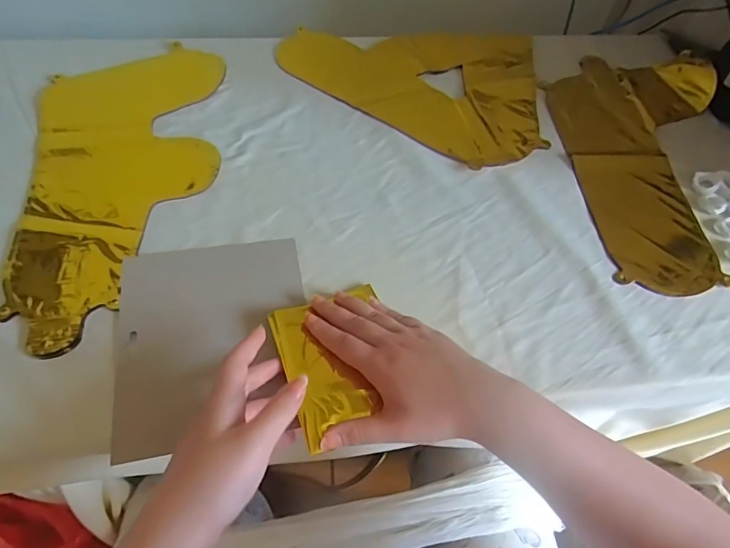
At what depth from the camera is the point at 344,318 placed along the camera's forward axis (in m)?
0.404

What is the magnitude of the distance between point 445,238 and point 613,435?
346 mm

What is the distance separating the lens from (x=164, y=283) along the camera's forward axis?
1.438 ft

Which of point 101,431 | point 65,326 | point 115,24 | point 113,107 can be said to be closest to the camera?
point 101,431

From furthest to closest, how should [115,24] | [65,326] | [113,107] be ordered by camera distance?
[115,24], [113,107], [65,326]

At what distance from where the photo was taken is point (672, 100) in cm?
63.5

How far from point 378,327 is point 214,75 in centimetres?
43.9

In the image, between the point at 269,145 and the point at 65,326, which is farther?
the point at 269,145

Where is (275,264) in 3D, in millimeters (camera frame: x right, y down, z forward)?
(-89, -10, 461)

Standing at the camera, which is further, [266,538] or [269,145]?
[269,145]

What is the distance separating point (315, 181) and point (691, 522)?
44.8 centimetres

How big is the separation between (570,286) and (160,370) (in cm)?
39.2

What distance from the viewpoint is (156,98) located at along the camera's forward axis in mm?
592

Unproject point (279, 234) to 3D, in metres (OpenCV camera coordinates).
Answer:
(-0.088, -0.041, 0.481)

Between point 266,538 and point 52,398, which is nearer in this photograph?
point 52,398

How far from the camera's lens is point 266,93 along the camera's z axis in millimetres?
604

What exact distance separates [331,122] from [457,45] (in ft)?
0.872

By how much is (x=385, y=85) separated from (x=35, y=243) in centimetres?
46.0

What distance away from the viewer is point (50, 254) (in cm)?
44.7

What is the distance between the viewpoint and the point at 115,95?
58.4cm

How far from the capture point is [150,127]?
56.1cm

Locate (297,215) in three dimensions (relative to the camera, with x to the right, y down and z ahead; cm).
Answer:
(-7.1, -6.2, 49.2)

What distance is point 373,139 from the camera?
572 mm
